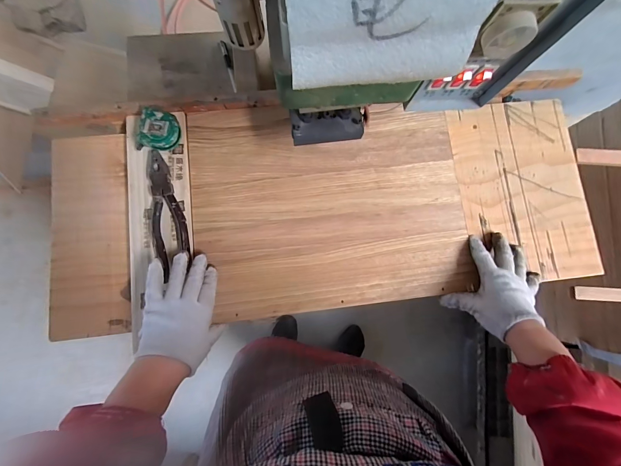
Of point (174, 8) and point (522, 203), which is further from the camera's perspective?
point (174, 8)

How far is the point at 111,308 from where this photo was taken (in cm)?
44.9

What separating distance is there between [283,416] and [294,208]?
0.914 feet

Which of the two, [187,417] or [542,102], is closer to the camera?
[542,102]

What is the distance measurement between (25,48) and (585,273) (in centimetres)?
163.4

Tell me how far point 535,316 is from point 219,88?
671 millimetres

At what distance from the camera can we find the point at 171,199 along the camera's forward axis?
1.493 ft

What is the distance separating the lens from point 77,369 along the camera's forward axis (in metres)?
1.204

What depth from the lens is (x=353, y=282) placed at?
0.462m

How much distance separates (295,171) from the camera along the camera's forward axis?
18.93 inches

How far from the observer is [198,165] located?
0.477 metres

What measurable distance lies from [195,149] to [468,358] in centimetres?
124.0

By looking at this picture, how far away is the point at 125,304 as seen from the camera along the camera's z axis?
17.76 inches

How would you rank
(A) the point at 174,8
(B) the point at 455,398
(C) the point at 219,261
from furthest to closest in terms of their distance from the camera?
(B) the point at 455,398
(A) the point at 174,8
(C) the point at 219,261

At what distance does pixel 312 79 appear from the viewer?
0.219m

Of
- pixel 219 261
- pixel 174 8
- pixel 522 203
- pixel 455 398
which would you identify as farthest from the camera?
pixel 455 398

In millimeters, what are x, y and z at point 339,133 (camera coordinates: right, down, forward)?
(40, -136, 411)

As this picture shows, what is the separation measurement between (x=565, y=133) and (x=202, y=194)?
0.631 meters

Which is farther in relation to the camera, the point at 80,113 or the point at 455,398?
the point at 455,398

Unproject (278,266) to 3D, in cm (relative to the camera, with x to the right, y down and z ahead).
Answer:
(-4.9, 5.0, 45.9)

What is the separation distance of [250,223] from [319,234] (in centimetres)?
10.9

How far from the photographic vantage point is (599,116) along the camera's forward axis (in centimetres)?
80.3

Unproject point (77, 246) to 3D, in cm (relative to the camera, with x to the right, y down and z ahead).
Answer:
(-35.9, 2.0, 46.2)
